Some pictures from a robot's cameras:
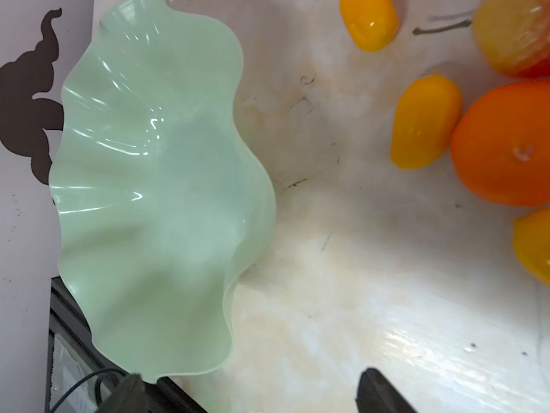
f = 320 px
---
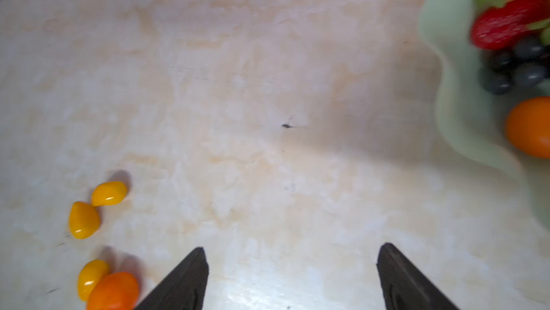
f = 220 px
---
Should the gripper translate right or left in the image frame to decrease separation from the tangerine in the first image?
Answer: right
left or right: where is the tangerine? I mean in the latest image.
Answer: right
